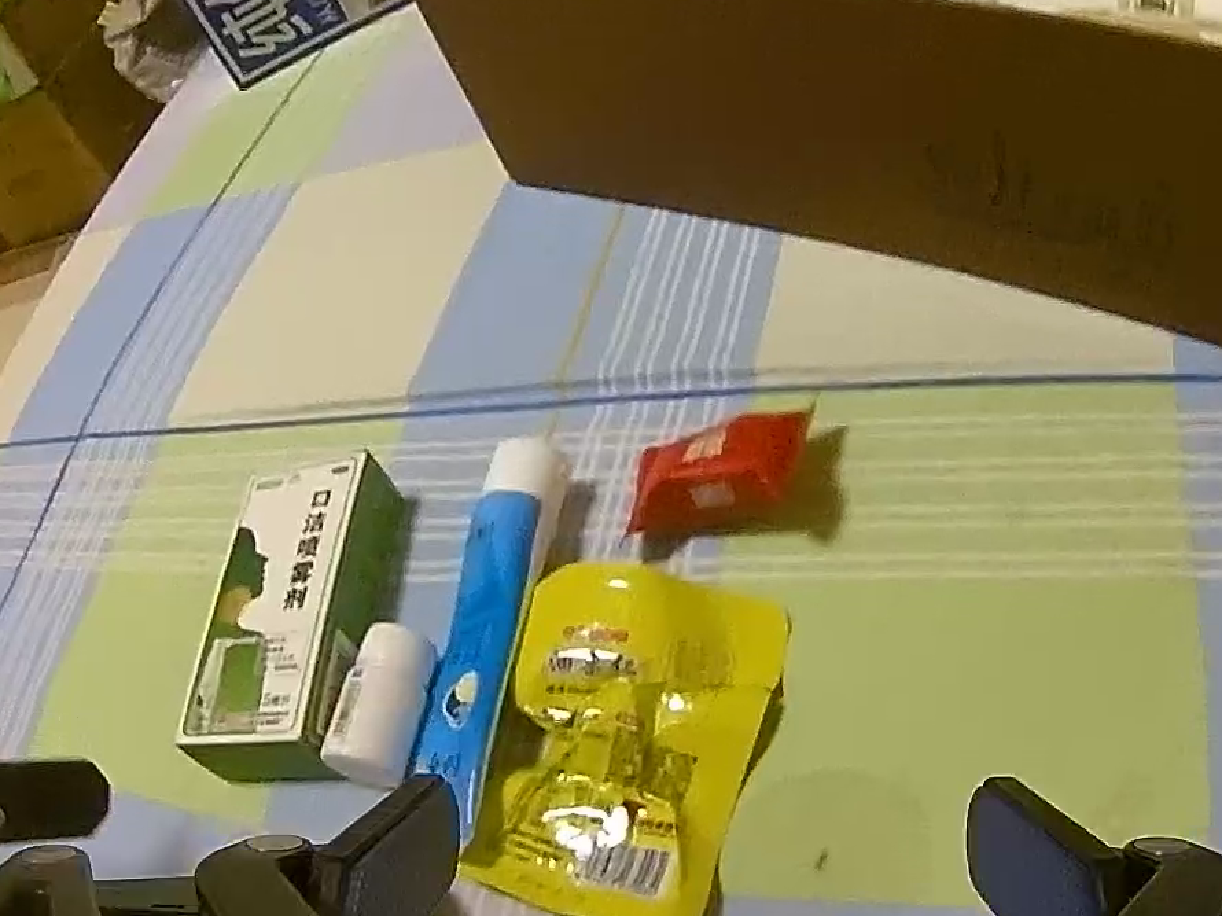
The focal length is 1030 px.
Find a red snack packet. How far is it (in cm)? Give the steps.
Position in the image: (717, 474)
Edges: (633, 503), (802, 446)
Apparent size = √((802 − 633)² + (503 − 446)²) = 178 px
Actual size ≈ 5.6 cm
Depth = focal length × actual size ÷ apparent size = 1030 × 5.6 ÷ 178 = 32.4 cm
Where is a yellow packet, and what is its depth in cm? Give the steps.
Position in the image: (648, 679)
Edges: (566, 914), (676, 578)
Apparent size = √((676 − 566)² + (914 − 578)²) = 354 px
Actual size ≈ 10.3 cm
Depth = focal length × actual size ÷ apparent size = 1030 × 10.3 ÷ 354 = 30.0 cm
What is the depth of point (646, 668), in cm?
29.4
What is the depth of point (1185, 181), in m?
0.268
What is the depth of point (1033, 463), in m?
0.317
